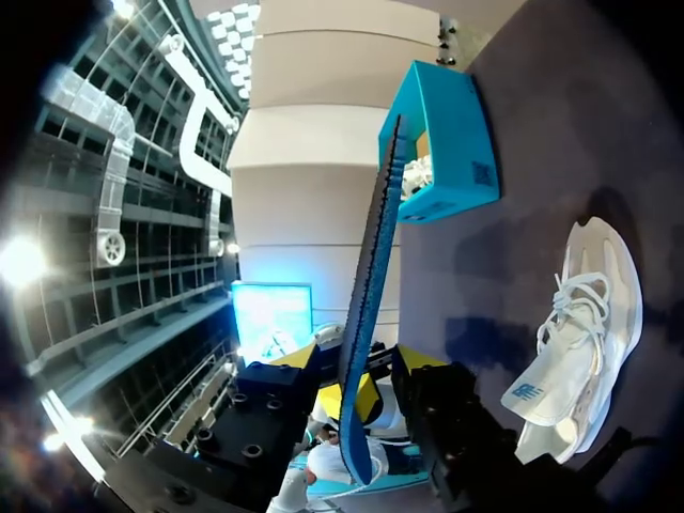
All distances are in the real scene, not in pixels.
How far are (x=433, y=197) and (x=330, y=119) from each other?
1.73m

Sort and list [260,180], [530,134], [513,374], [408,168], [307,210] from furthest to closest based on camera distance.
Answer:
1. [307,210]
2. [260,180]
3. [408,168]
4. [513,374]
5. [530,134]

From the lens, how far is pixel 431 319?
2.043 feet

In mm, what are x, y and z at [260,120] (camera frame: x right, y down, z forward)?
(-841, -1243, 1543)

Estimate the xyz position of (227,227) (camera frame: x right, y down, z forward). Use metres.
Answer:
(-4.259, -1.176, 6.464)

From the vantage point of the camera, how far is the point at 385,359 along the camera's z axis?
0.740ft

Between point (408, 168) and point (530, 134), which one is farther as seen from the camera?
point (408, 168)

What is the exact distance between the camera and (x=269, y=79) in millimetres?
1350

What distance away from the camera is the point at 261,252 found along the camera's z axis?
73.04 inches

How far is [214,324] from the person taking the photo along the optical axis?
19.853ft

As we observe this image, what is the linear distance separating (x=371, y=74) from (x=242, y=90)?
18.779ft

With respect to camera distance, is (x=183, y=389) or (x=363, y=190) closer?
(x=363, y=190)

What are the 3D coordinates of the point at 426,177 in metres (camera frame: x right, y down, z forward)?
(0.149, -0.181, 0.439)

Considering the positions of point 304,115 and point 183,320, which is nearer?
point 304,115

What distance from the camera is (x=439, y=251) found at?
22.80 inches

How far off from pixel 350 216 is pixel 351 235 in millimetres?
174

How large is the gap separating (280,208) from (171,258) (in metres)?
4.98

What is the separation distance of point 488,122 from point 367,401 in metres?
0.48

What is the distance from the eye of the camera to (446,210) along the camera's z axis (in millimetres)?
460

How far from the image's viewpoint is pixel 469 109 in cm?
31.7

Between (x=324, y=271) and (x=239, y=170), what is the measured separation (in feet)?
3.69

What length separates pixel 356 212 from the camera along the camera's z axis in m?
1.80

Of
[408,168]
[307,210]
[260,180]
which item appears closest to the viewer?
[408,168]
